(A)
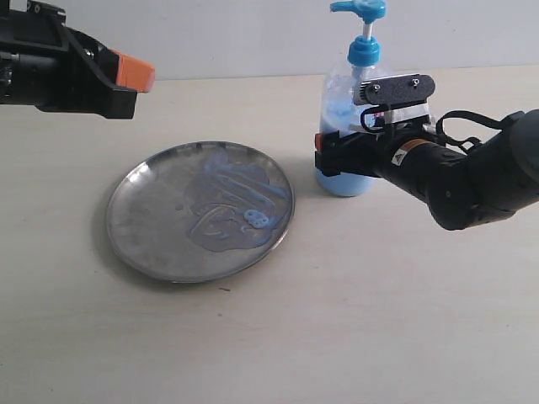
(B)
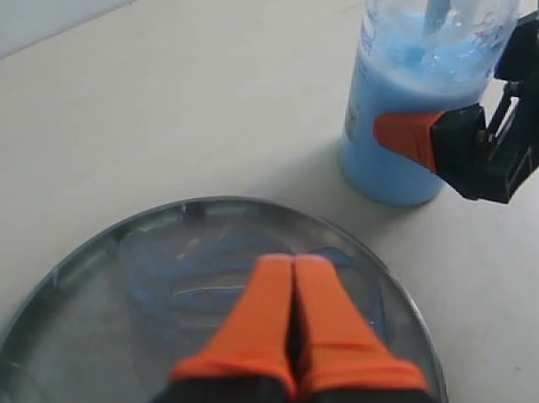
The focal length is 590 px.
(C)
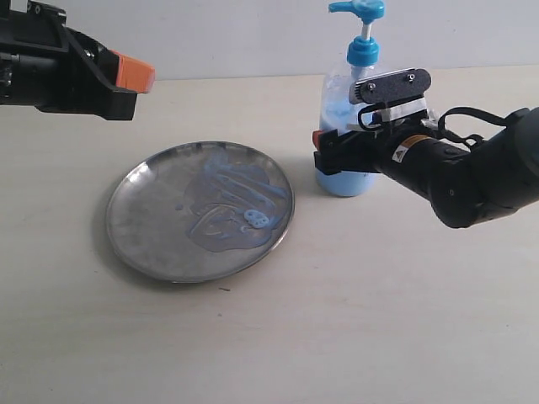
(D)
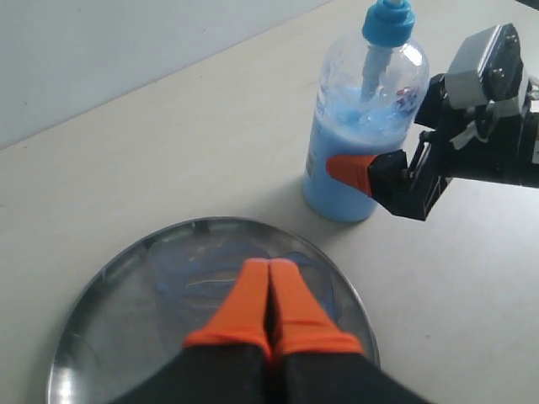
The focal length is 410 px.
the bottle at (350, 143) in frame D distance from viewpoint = 0.338 m
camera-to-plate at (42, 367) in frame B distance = 0.371 m
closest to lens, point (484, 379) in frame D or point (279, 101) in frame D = point (484, 379) in frame D
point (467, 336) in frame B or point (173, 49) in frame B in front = point (467, 336) in frame B
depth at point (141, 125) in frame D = 0.527 m
